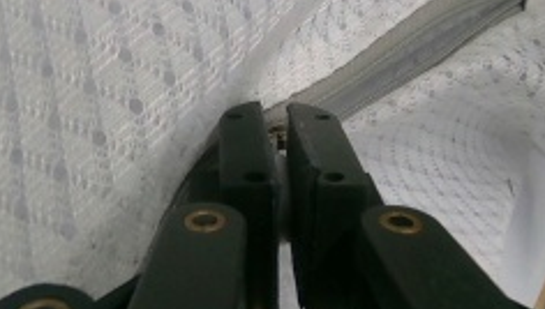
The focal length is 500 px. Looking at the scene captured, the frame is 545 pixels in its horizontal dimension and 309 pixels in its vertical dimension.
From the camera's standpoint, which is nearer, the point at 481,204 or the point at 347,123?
the point at 347,123

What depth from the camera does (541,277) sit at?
0.190 meters

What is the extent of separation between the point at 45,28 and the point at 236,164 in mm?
65

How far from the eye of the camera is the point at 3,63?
113mm

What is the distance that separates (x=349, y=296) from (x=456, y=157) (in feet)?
0.312

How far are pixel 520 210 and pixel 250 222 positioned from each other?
0.143 meters

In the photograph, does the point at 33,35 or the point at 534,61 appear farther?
the point at 534,61

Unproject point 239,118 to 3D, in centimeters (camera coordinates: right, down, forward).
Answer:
(-0.8, -0.8, 11.1)

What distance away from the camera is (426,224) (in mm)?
77

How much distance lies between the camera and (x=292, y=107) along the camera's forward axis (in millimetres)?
113

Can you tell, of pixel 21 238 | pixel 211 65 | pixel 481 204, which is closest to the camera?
pixel 21 238

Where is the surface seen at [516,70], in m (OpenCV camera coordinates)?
(0.070, -0.024, 0.149)

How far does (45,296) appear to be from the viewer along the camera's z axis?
2.43 inches

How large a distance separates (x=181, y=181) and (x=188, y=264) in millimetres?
50

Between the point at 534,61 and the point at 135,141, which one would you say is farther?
the point at 534,61

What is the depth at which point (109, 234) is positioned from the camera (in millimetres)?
110

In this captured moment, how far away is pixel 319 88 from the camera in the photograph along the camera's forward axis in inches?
5.13

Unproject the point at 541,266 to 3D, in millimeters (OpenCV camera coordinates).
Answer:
(100, 42, 192)

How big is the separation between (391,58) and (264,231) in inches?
2.88

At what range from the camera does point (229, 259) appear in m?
0.068

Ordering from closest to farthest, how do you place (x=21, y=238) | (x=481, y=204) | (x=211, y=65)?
(x=21, y=238)
(x=211, y=65)
(x=481, y=204)

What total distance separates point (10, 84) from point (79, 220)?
0.117ft

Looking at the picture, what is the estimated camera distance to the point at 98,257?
0.111m
